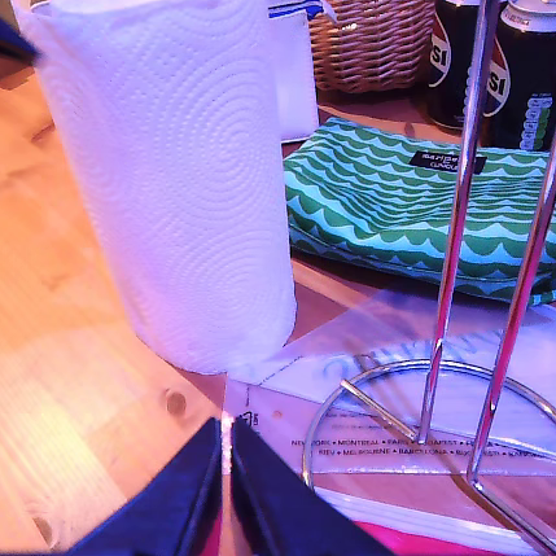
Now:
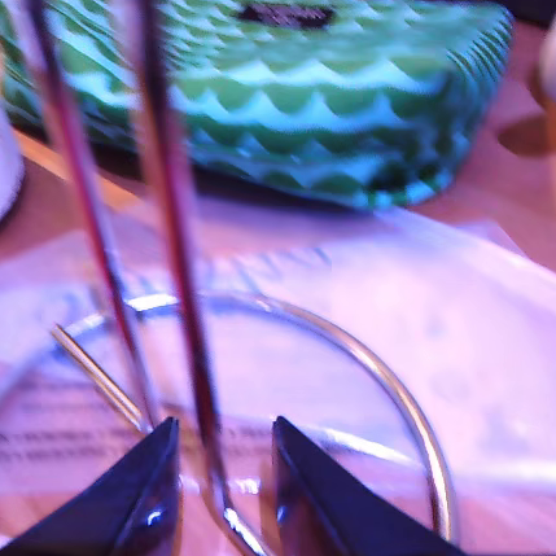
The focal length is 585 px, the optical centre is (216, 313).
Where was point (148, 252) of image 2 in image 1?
[384, 334]
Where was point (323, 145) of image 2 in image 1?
[501, 271]
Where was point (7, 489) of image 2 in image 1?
[338, 470]
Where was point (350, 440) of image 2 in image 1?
[534, 448]
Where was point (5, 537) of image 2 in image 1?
[346, 495]
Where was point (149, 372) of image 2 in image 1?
[403, 408]
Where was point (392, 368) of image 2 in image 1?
[554, 408]
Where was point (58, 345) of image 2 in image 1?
[344, 390]
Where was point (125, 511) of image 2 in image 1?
on the gripper
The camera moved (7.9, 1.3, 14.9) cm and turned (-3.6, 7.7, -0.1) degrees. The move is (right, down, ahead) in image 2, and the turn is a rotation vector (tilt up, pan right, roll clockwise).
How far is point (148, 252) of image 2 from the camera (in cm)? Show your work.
In image 1: (384, 334)
Lens distortion: small
With the camera's turn undone = (384, 334) rotated by (3.6, -7.7, 0.1) degrees = (302, 297)
Disparity in x = 302 - 148 = 154 px
Pixels from centre = 302 - 216 = 86 px
Depth = (focal length * move right - pixels from centre * move ahead) / disparity = (585 * 7.9 - 86 * 14.9) / 154 = (4621.5 - 1281.4) / 154 = 3340.1 / 154 = 21.7 cm
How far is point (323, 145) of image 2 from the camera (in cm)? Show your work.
In image 1: (501, 271)
Lens distortion: small
With the camera's turn undone = (501, 271) rotated by (3.6, -7.7, 0.1) degrees = (411, 237)
Disparity in y = 237 - 145 = 92 px
Pixels from centre = 237 - 313 = -76 px
Depth = (focal length * move down - pixels from centre * move ahead) / disparity = (585 * 1.3 - (-76) * 14.9) / 92 = (760.5 - (-1132.4)) / 92 = 1892.9 / 92 = 20.6 cm
